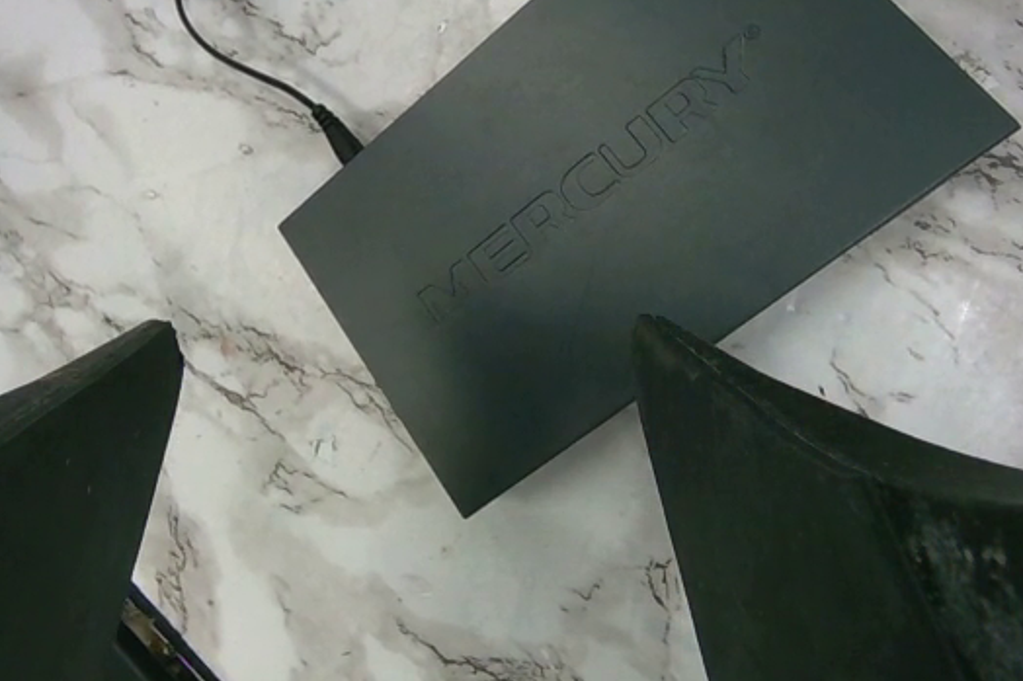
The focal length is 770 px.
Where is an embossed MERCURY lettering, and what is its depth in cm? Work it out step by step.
Location: (596, 174)
Endpoints: (426, 311), (742, 59)
Apparent size = sqrt((742 - 426)^2 + (311 - 59)^2) = 404 px
Real size ≈ 10.1 cm
Distance = focal length * real size / apparent size = 770 * 10.1 / 404 = 19.2 cm
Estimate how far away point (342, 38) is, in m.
0.255
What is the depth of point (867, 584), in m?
0.068
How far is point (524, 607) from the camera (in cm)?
21.7
